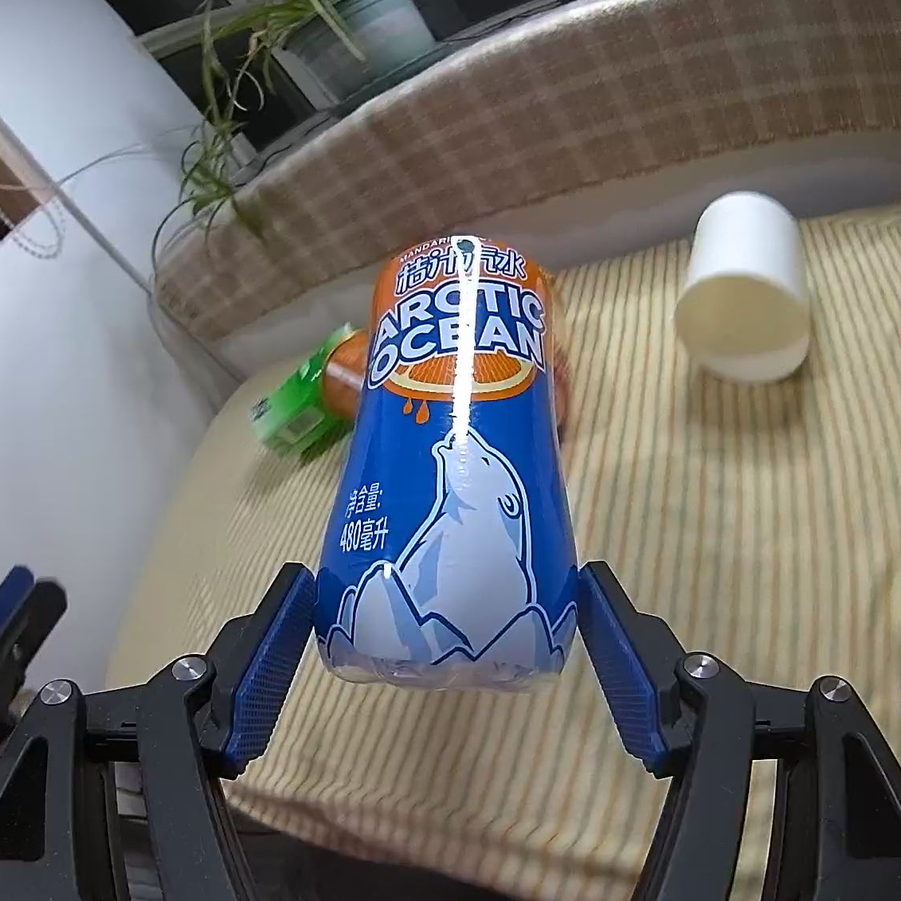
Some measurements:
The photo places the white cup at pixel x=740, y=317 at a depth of 19.8 cm.
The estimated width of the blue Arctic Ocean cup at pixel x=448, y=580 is 5.1 cm.
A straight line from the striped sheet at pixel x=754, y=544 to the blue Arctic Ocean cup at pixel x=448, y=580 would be 15.8 cm long.
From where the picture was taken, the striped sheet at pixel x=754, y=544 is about 17.8 cm away.
